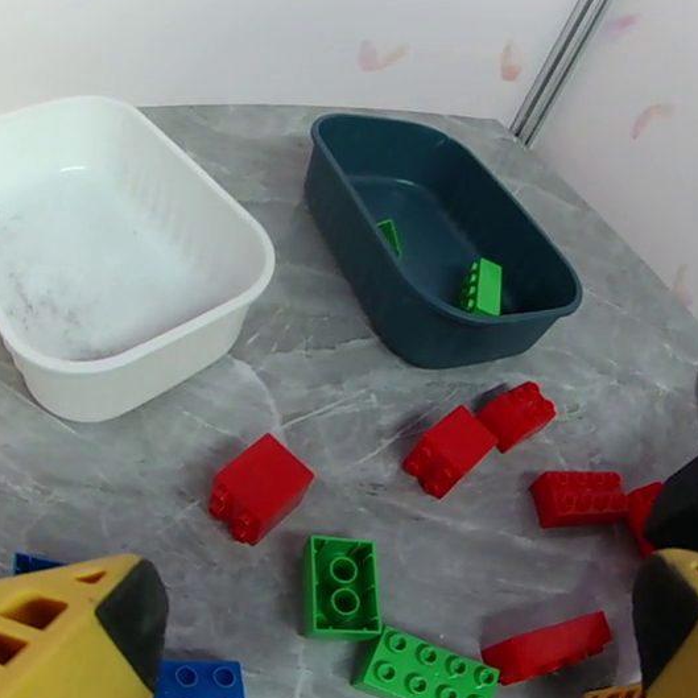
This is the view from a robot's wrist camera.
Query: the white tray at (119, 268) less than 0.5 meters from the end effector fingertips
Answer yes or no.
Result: Yes.
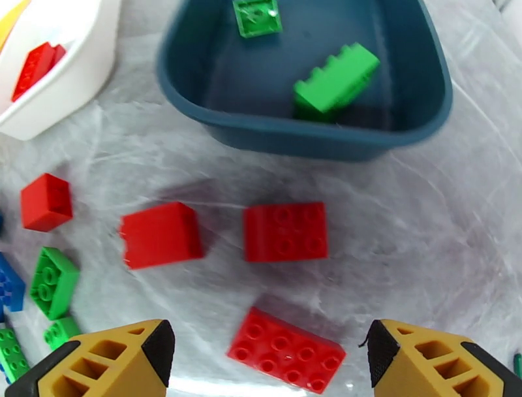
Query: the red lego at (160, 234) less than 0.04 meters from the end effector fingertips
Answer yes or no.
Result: No.
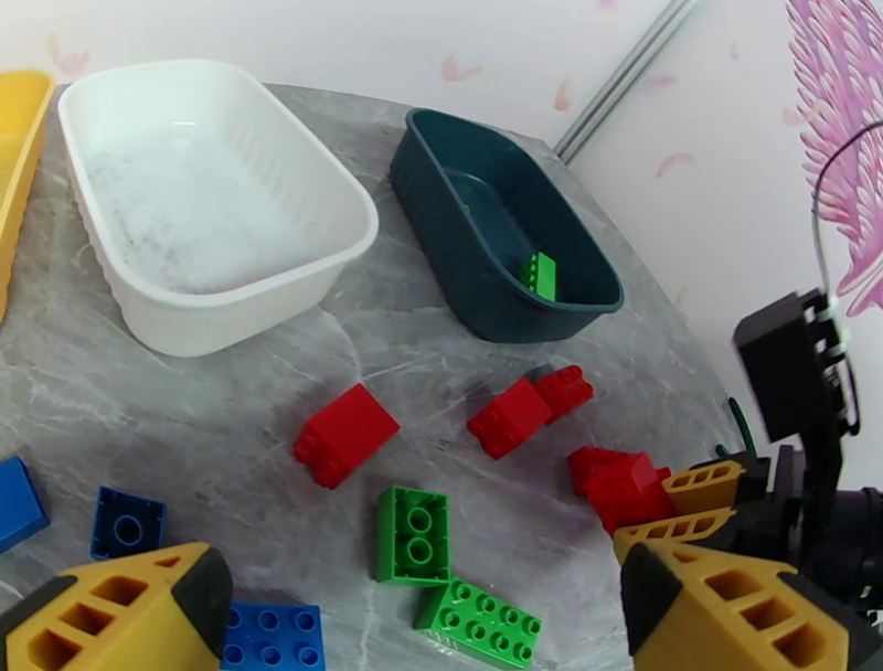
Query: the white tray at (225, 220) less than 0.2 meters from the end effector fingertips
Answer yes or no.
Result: No.
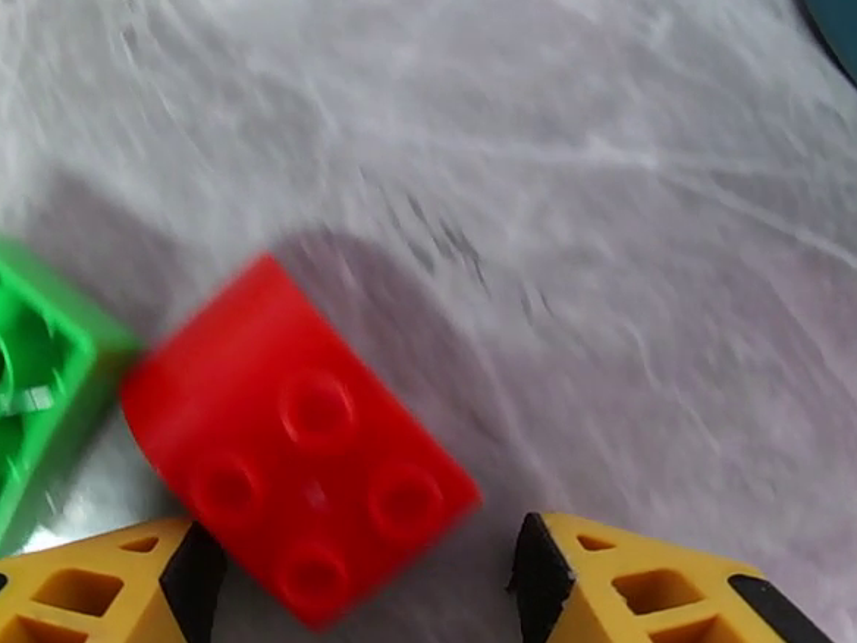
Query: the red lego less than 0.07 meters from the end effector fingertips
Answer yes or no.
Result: Yes.
